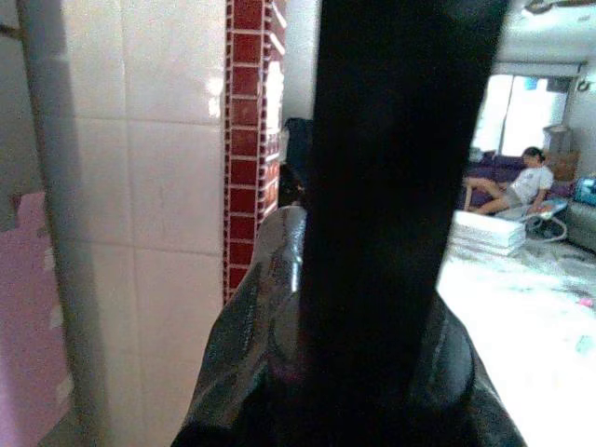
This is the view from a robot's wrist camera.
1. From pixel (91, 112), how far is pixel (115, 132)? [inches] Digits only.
2.1
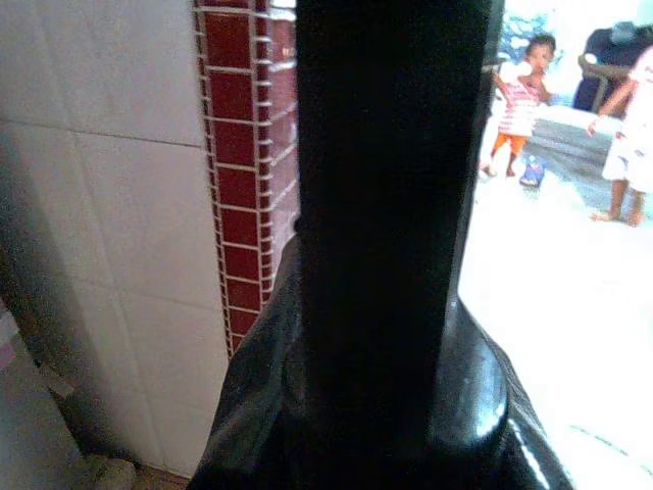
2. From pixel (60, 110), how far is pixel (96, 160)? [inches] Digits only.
2.6
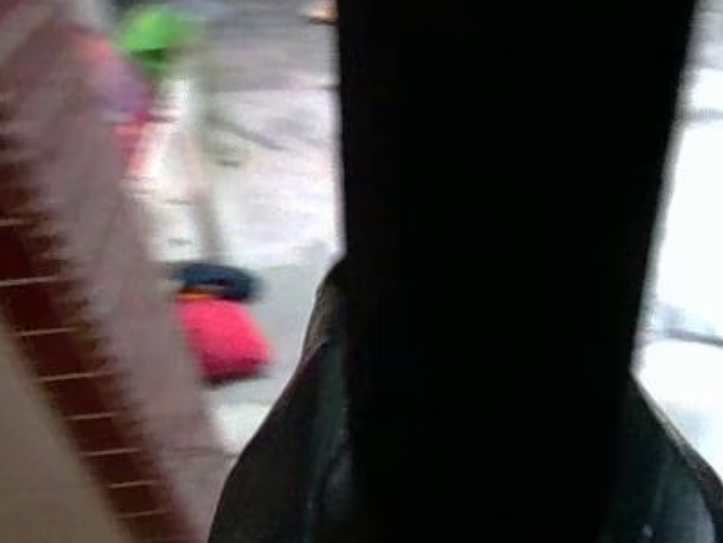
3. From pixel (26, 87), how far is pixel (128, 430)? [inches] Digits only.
11.7
